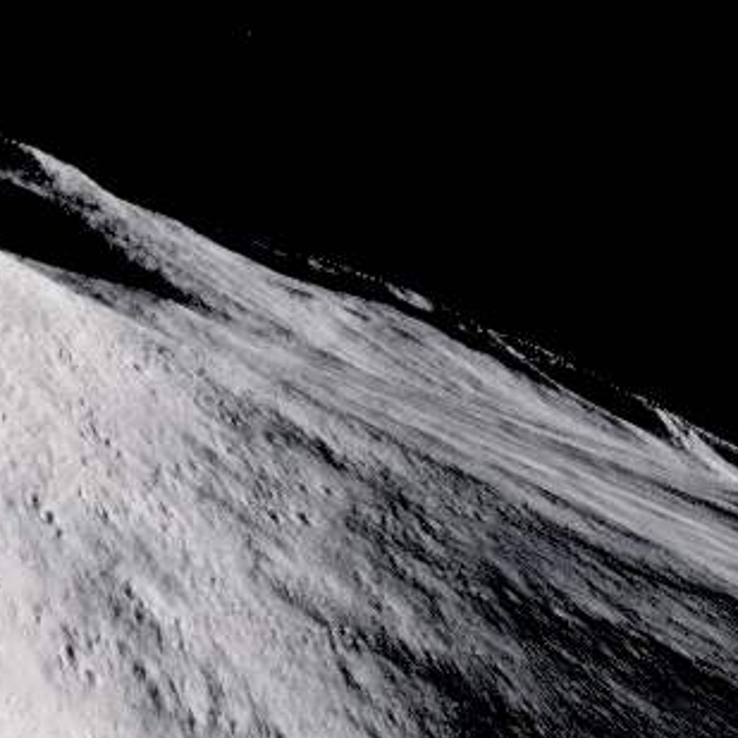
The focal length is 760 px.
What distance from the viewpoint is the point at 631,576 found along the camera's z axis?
73.1 metres

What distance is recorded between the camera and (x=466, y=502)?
7544cm

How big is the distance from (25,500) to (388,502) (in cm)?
3632

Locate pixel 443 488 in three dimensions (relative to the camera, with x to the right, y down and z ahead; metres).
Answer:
(7.26, 11.95, 76.72)

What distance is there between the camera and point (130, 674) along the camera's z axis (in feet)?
95.2

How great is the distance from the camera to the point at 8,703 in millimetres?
23050

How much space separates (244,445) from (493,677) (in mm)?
25840

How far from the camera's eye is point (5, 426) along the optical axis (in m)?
37.8

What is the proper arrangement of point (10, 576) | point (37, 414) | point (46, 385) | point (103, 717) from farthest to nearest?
point (46, 385), point (37, 414), point (10, 576), point (103, 717)

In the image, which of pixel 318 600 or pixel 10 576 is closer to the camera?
pixel 10 576

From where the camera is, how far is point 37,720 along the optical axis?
23417mm

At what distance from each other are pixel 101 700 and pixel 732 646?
5498 cm

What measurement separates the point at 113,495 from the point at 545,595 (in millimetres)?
35697

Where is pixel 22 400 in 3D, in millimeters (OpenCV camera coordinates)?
(-19108, 1750, 41549)

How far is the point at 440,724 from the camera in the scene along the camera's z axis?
39262mm

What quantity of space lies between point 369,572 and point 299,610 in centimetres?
985

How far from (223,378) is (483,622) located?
125 feet

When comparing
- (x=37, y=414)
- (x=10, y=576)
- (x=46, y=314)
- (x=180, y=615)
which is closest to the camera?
(x=10, y=576)

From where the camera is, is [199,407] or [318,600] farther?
[199,407]

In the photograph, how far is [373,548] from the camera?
54756mm

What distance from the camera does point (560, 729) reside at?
142 feet

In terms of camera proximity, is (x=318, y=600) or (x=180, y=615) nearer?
(x=180, y=615)

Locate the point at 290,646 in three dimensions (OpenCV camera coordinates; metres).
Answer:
(-3.96, 13.75, 38.11)
